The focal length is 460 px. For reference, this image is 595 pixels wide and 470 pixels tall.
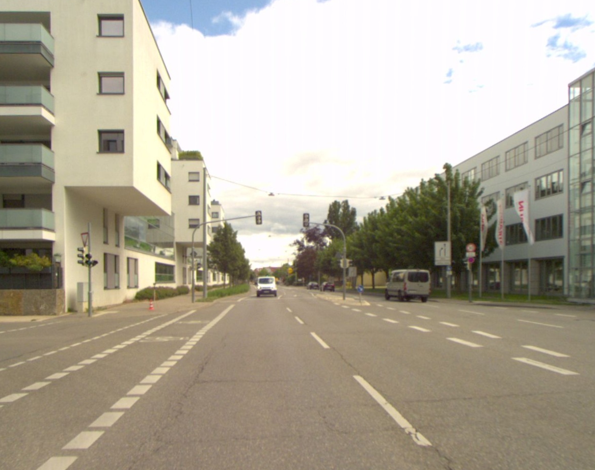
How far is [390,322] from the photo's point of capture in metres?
14.7

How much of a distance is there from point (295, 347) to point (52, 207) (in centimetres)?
1950

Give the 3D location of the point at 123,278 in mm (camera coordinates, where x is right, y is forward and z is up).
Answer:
(-12519, 32032, -3195)

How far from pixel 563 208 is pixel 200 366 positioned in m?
39.3

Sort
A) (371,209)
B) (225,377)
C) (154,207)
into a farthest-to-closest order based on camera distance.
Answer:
(371,209) > (154,207) > (225,377)

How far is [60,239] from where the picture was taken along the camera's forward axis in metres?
22.0

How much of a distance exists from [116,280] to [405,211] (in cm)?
3142

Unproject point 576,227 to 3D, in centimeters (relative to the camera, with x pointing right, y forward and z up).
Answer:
(1803, 3209, 27)

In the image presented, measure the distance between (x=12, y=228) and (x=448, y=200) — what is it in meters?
34.2

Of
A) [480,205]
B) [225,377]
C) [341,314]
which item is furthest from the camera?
[480,205]

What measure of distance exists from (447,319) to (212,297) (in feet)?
82.5

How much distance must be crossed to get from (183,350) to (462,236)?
34.1m

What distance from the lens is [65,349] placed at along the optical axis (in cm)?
1109

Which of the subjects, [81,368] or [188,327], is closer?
[81,368]

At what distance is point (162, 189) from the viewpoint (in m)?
29.7

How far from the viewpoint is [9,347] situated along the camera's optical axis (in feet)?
37.7

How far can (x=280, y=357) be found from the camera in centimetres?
963

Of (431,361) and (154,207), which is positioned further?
(154,207)

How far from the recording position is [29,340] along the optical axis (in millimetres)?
12774

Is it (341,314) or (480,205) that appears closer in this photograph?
(341,314)

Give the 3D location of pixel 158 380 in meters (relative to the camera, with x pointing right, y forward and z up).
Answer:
(-2.41, 7.58, -2.50)

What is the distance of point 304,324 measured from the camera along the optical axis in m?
14.5

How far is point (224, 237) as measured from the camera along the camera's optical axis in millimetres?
49859
